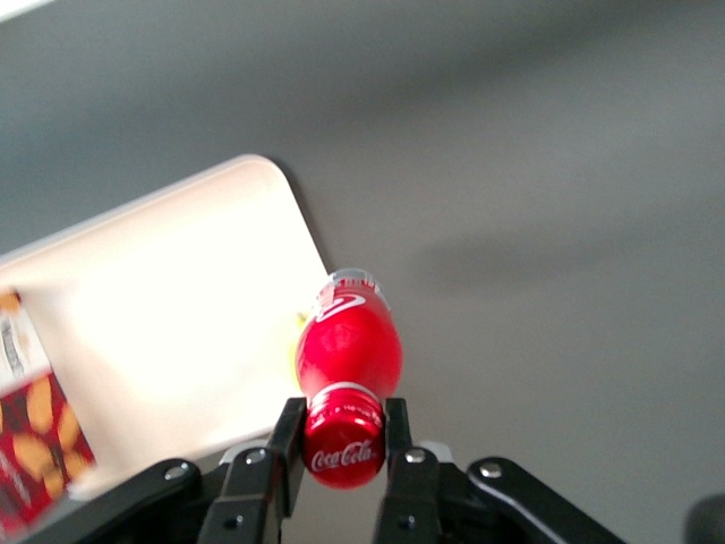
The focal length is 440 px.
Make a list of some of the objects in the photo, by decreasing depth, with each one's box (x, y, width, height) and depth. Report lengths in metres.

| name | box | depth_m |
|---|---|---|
| yellow object | [288, 312, 19, 76] | 0.440 |
| white tray | [0, 155, 326, 344] | 0.438 |
| red snack package | [0, 292, 93, 250] | 0.422 |

